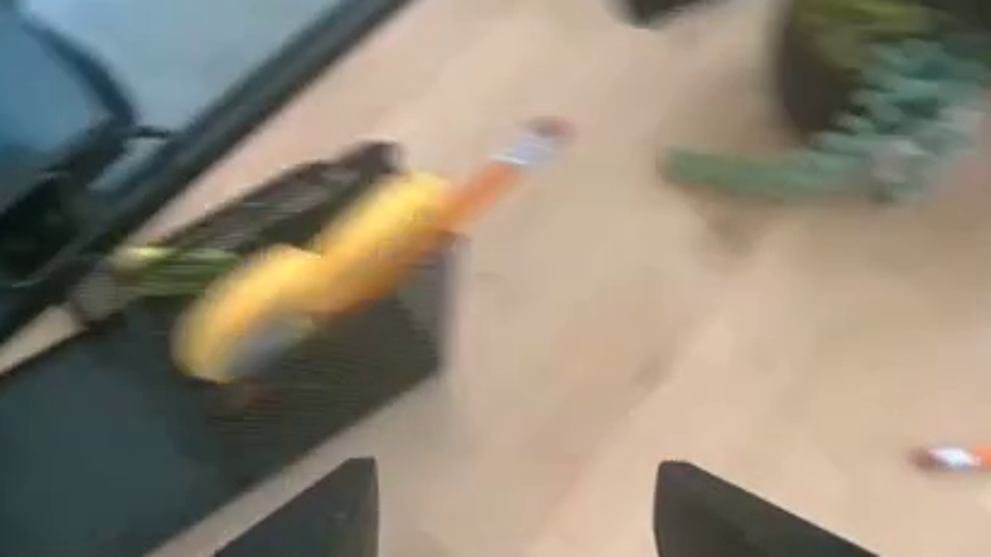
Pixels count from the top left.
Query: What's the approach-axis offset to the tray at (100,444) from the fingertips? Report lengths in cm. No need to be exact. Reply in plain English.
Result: Ignoring sideways offset, the tray at (100,444) is ahead of the fingertips along the gripper's axis by 20cm.
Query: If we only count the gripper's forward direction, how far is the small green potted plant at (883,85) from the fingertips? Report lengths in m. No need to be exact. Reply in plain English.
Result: To be level with the small green potted plant at (883,85), the gripper must still advance 0.28m.
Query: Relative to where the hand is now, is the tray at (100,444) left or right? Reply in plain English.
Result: Relative to the end effector, the tray at (100,444) falls on the left.
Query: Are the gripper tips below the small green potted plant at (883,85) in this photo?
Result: Yes.
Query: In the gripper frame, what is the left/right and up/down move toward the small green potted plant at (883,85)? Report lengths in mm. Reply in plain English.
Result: The sideways and vertical offset from the gripper's axis to the small green potted plant at (883,85) is 189mm to the right and 58mm up.
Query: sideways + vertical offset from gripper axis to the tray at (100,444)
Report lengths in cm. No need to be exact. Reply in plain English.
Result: To center the tray at (100,444) on the tool axis, the gripper moves 15cm to the left and 8cm down.
